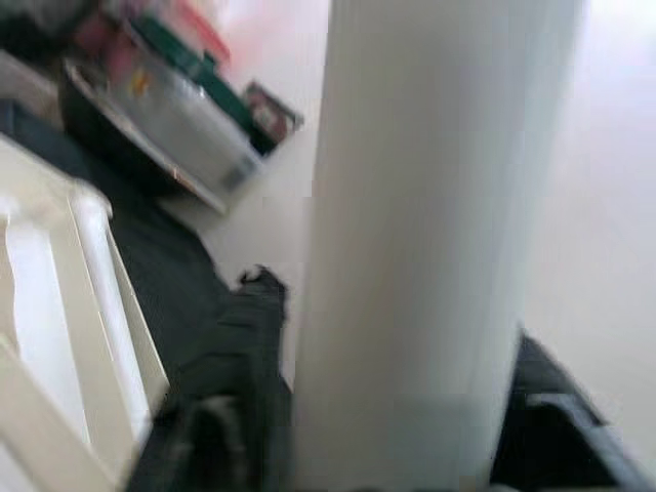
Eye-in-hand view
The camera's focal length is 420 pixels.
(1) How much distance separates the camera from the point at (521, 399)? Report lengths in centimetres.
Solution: approx. 6.1 centimetres
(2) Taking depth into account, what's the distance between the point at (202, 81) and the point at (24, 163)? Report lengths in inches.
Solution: approx. 18.3 inches
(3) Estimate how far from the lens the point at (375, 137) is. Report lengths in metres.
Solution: approx. 0.059 metres
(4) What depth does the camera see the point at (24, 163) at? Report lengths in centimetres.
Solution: approx. 44.1 centimetres
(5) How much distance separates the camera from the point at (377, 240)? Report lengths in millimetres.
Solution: approx. 58 millimetres
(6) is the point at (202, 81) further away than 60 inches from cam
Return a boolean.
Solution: false
